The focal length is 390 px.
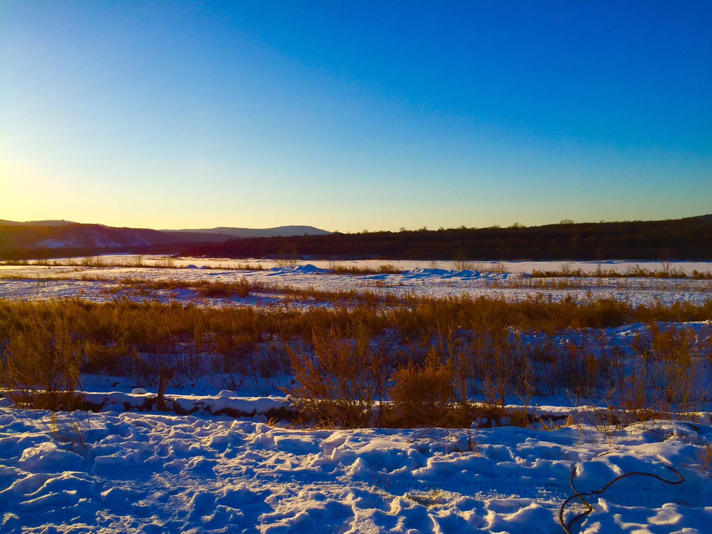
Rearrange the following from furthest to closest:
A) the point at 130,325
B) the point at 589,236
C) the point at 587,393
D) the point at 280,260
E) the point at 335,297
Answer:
the point at 589,236
the point at 280,260
the point at 335,297
the point at 130,325
the point at 587,393

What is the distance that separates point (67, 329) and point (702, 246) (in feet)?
132

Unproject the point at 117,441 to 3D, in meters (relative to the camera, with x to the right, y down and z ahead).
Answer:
(-2.15, 1.57, 3.52)

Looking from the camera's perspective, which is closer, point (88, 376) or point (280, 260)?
point (88, 376)

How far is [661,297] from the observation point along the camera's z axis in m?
12.0

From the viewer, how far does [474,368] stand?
6590 millimetres

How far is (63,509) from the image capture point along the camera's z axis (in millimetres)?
2514

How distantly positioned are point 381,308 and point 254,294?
679 centimetres

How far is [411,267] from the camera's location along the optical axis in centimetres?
2783

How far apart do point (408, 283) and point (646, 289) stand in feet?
29.2

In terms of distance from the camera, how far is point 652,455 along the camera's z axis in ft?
9.46

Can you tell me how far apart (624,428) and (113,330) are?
10.1m

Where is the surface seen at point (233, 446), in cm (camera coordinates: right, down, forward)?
(-111, 162, 352)

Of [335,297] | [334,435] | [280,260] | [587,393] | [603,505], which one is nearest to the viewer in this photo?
[603,505]

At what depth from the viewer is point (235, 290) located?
16.1 m

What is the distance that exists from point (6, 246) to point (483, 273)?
7537cm

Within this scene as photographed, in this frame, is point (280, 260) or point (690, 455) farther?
point (280, 260)

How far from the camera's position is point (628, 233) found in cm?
4009

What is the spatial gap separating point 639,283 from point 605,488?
639 inches

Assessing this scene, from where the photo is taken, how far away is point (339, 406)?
4.52 metres

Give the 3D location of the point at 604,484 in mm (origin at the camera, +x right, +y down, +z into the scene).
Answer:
(1686, 1477, 2648)

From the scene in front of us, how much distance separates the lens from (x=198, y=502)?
263 cm

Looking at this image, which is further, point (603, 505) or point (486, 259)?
point (486, 259)
